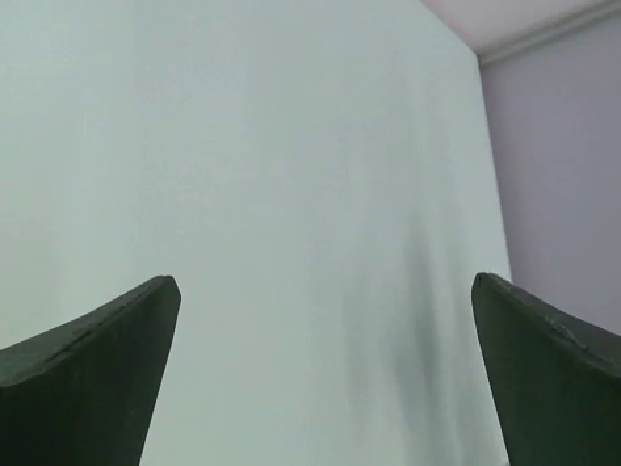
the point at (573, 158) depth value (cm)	85.3
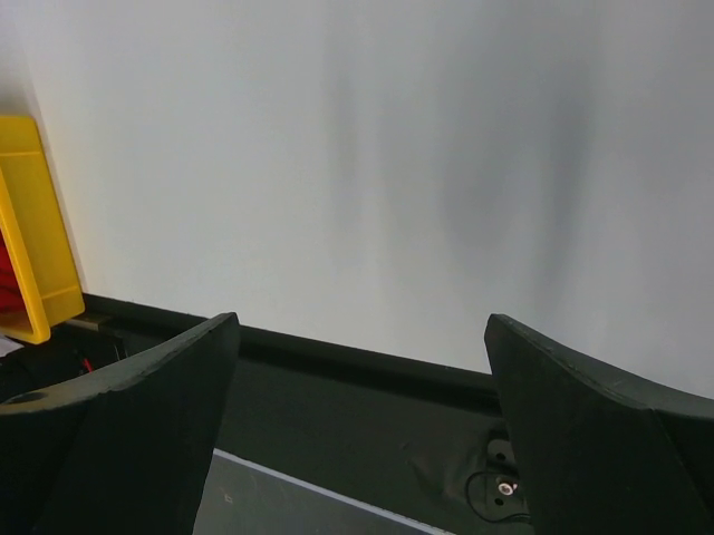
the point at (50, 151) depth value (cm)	47.7
